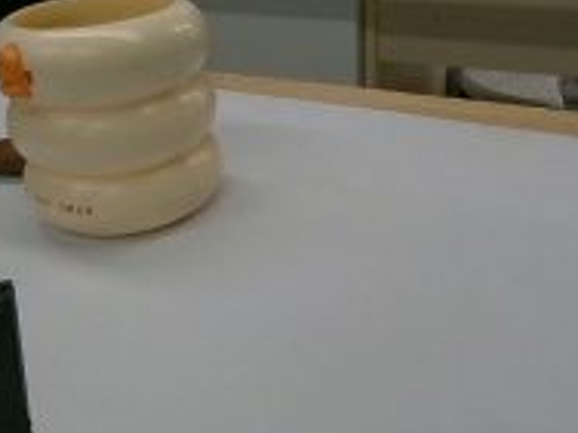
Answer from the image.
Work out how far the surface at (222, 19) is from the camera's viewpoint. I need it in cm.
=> Roughly 165.6 centimetres from the viewpoint.
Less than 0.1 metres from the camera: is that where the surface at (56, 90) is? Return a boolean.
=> false
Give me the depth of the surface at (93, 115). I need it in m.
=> Maybe 0.293 metres.
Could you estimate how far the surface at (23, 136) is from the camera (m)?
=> Roughly 0.305 metres from the viewpoint.
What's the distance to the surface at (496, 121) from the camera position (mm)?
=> Looks like 474 millimetres.
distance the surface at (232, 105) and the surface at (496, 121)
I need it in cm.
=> Around 18.5 centimetres, point to point.
